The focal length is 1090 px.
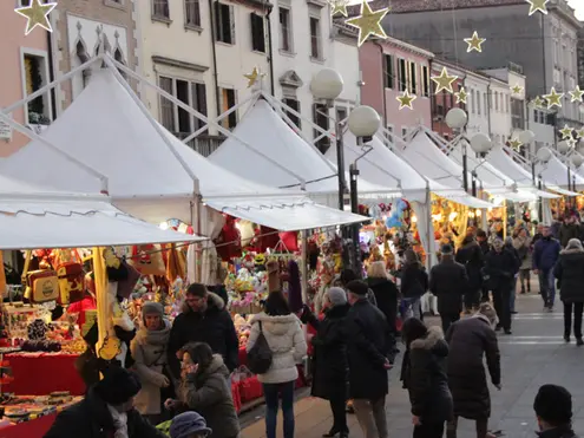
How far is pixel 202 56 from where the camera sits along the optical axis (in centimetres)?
2880

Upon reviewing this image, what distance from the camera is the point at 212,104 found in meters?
29.1

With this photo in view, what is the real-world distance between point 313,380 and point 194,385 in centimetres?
271

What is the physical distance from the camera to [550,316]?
20.3 metres

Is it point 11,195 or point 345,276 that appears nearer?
point 11,195

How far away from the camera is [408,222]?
77.3 feet

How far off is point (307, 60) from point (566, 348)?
819 inches

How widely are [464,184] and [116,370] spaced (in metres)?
18.8

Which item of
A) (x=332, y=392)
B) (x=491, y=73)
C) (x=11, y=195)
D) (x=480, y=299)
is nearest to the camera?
(x=11, y=195)

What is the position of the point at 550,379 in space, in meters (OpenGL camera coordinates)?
(3.24, -2.01, -13.61)

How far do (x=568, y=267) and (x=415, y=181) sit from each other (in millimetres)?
5364

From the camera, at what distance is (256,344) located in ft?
32.6

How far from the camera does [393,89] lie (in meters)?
43.6

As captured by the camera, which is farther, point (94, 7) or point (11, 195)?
point (94, 7)

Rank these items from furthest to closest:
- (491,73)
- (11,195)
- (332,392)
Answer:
(491,73) > (332,392) > (11,195)

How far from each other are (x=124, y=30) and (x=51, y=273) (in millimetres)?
16161

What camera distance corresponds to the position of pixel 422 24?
5842cm

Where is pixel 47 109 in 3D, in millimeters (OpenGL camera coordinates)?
(-4888, 2196, -21769)

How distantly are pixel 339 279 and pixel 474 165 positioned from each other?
50.7 ft

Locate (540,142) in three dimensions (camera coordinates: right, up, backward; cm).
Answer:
(1560, 481, -6795)

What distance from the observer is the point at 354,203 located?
1501cm

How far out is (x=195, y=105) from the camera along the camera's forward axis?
92.9 feet

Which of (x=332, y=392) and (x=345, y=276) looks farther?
(x=345, y=276)
